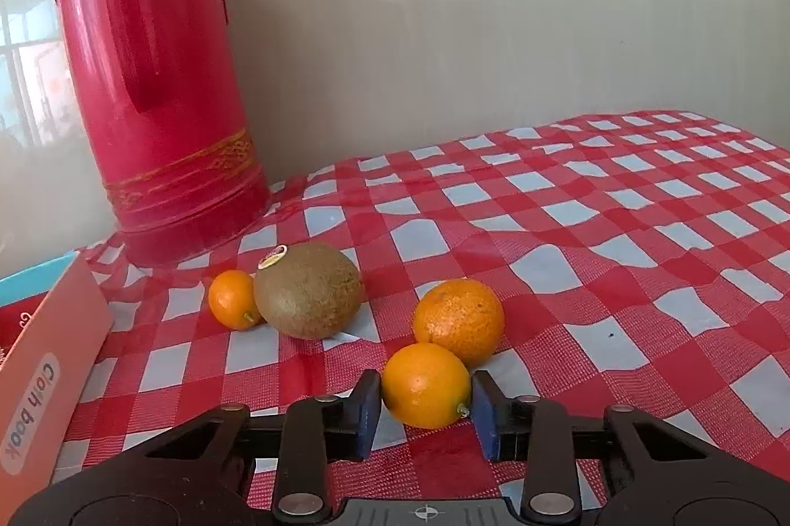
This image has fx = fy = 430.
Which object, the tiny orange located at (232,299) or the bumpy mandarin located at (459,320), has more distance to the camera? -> The tiny orange
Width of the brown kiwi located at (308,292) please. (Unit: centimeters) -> About 5.6 cm
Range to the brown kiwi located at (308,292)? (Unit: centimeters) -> About 19.3 cm
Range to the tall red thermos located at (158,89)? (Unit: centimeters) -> About 24.0 cm
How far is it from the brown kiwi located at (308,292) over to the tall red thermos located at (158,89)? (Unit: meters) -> About 0.203 m
